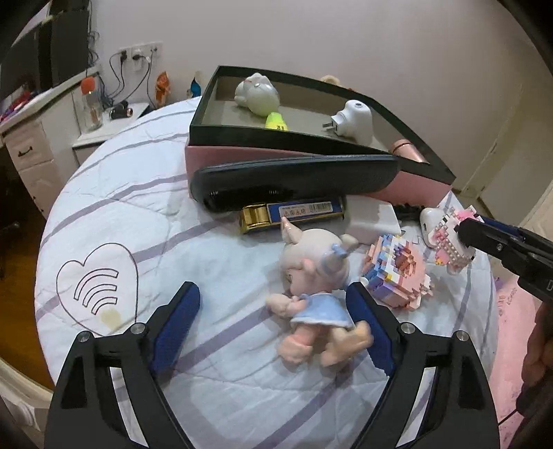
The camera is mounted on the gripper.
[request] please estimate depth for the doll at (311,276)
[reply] approx. 10.2 centimeters
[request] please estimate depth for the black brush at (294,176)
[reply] approx. 12.8 centimeters
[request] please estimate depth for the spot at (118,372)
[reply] approx. 6.7 centimeters
